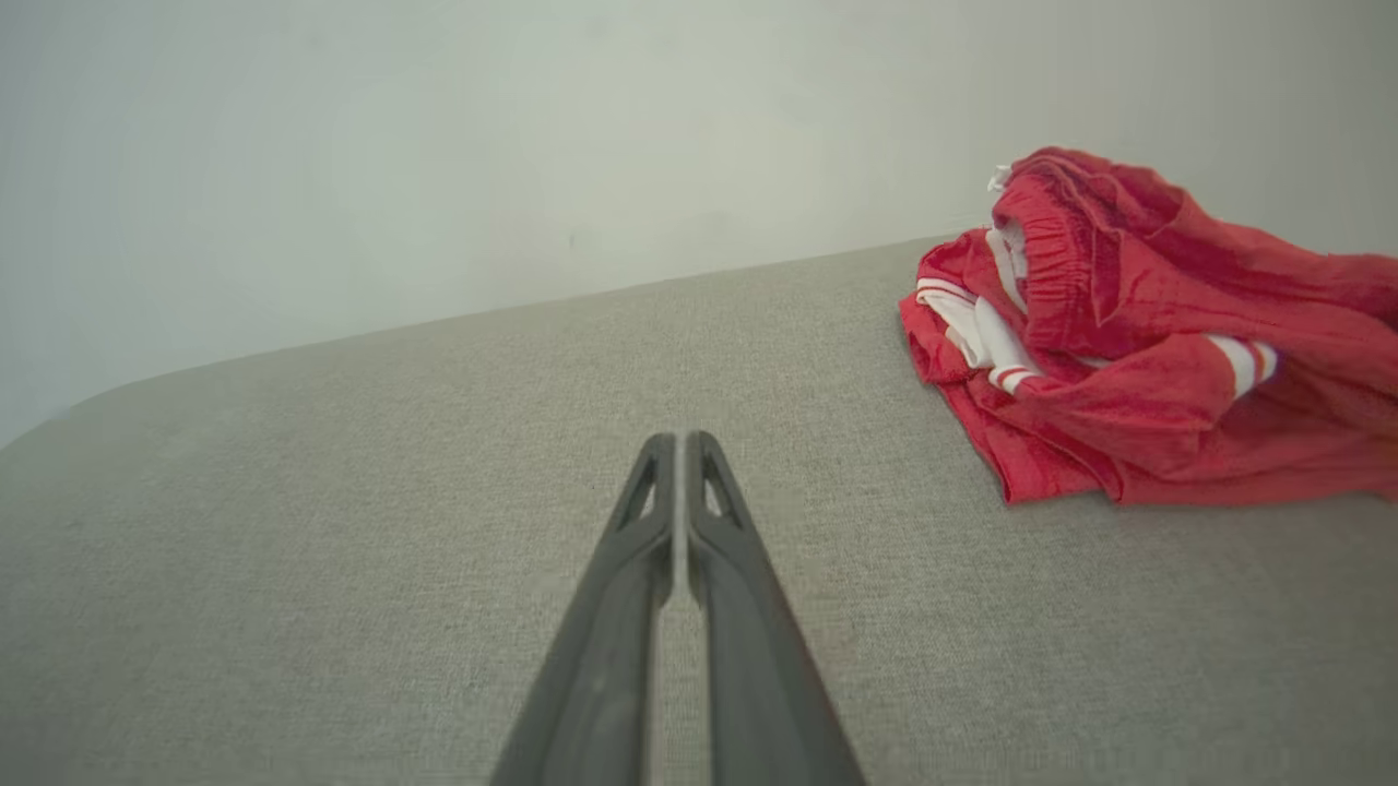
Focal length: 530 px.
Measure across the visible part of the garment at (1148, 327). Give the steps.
True size ≈ 11.3 cm
Endpoints: (1148, 169), (1148, 501)
Apparent size = 501 - 169 = 332 px
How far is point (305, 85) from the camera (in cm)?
52.7
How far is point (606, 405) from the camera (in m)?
0.294
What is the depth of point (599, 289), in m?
0.648
